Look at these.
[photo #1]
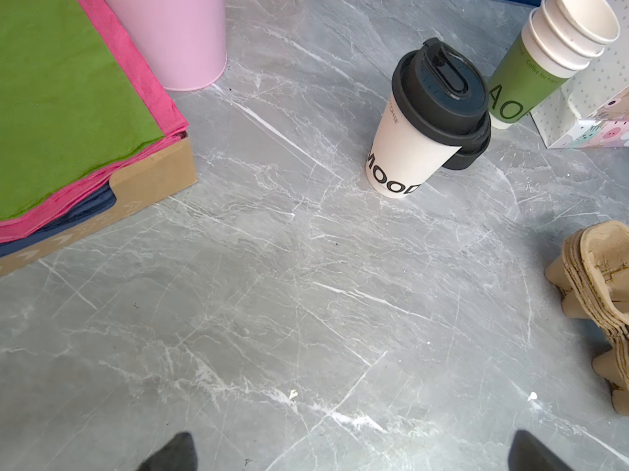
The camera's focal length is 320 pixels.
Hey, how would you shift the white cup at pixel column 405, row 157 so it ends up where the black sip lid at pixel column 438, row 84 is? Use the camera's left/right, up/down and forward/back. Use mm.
19 mm to the right, 42 mm up, 38 mm back

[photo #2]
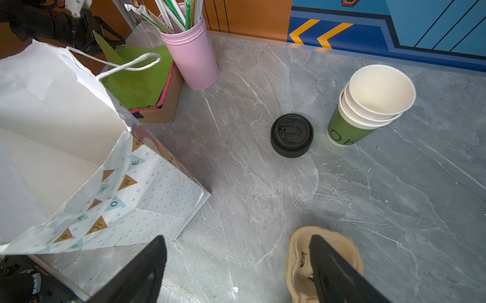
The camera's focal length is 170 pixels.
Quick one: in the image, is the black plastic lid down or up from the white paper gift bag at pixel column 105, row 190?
up

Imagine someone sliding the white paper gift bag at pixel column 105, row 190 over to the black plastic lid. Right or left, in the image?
right

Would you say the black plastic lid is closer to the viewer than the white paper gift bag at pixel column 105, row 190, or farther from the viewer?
farther

